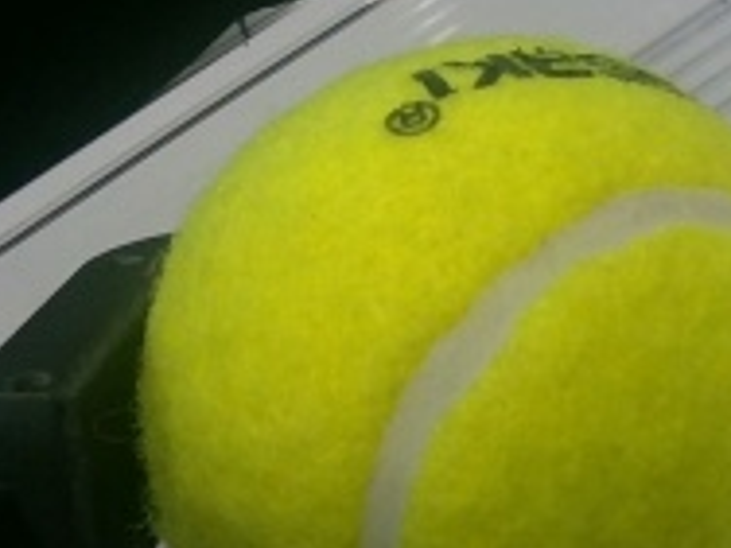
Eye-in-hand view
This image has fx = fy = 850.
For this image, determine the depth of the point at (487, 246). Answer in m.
Somewhere near 0.059 meters.
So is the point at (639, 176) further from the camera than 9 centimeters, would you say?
Nope.
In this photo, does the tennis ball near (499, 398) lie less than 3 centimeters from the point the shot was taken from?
Nope.
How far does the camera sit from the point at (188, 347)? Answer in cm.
Roughly 6.9 centimeters.
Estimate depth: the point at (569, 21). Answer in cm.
29.3 centimeters, roughly.
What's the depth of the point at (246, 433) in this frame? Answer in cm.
It's 6.3 centimeters away.
